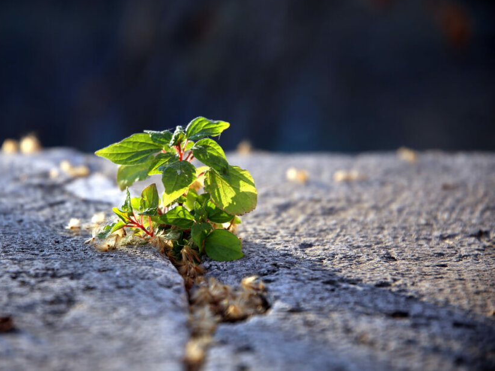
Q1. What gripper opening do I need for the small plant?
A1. 0.073 m

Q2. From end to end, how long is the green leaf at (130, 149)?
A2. 0.029 m

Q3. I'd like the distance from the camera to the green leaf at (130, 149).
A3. 0.295 m

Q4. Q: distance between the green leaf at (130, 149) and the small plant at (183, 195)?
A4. 0.031 m

